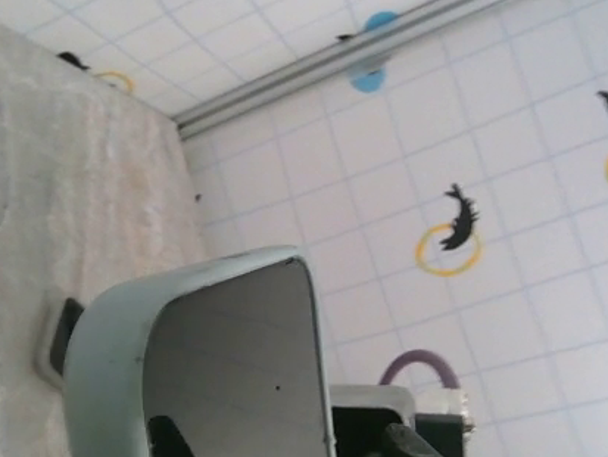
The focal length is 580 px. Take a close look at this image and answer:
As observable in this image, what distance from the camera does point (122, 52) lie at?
25.59 inches

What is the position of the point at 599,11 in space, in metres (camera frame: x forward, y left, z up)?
(0.737, -0.352, 0.259)

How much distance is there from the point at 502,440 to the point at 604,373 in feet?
0.465

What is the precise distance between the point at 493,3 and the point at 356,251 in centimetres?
35.3

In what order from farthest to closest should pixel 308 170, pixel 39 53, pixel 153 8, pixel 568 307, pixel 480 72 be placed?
pixel 308 170 > pixel 480 72 > pixel 568 307 > pixel 153 8 > pixel 39 53

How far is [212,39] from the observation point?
2.245ft

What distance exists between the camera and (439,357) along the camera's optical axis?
2.466 feet

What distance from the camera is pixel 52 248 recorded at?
46.7cm

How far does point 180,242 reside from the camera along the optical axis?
27.59 inches

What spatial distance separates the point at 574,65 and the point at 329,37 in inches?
11.86

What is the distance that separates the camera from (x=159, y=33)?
639mm

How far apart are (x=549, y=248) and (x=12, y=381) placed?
61.7 cm

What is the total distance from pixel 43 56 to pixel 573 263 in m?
0.638

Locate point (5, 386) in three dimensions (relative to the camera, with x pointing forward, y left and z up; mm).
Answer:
(372, 205, -108)

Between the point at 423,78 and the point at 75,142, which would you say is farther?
the point at 423,78

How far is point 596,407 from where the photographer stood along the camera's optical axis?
701 millimetres

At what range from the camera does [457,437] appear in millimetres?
200

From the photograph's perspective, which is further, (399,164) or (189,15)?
(399,164)

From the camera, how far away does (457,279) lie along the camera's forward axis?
0.755 metres

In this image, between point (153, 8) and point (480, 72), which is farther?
point (480, 72)

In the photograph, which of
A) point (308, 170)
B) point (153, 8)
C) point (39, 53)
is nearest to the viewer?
point (39, 53)

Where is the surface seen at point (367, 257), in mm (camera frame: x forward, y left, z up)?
(788, -84, -39)

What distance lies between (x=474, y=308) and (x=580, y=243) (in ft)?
0.473
